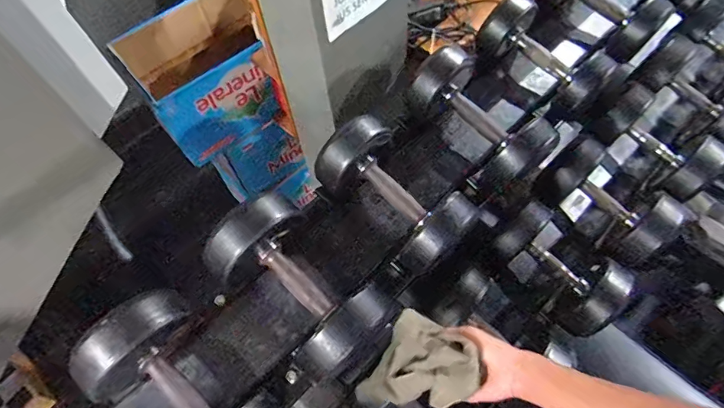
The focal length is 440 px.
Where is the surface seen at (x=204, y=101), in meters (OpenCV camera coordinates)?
(-0.401, -0.262, 1.136)

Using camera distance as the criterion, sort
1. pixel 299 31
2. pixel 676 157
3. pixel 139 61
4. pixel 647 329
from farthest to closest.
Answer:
pixel 647 329, pixel 139 61, pixel 676 157, pixel 299 31

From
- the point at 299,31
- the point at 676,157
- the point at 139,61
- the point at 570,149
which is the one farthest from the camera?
the point at 139,61

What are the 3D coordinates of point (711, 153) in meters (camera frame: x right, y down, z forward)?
(0.813, -0.118, 1.019)

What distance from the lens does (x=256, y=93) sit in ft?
3.969

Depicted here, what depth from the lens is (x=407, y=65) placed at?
3.455 ft

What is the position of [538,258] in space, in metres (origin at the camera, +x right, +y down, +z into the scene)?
(0.385, 0.118, 0.959)

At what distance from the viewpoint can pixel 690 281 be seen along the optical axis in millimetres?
1582

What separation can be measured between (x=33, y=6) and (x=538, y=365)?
86.4 centimetres

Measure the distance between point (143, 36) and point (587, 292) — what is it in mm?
1300

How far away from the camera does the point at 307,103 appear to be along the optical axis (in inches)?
39.68

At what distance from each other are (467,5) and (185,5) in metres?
0.765

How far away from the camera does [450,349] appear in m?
0.540

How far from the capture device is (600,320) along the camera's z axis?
0.910 m

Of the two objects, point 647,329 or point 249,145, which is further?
point 647,329

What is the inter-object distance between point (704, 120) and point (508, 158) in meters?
0.817

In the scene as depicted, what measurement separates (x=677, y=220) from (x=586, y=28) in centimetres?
45.4

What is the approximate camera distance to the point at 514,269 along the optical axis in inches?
38.52

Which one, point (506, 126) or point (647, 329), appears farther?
point (647, 329)

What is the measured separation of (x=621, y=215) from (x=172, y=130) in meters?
1.111

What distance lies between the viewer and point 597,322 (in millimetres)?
920

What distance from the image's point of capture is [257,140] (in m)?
1.346

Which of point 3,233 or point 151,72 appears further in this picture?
point 151,72
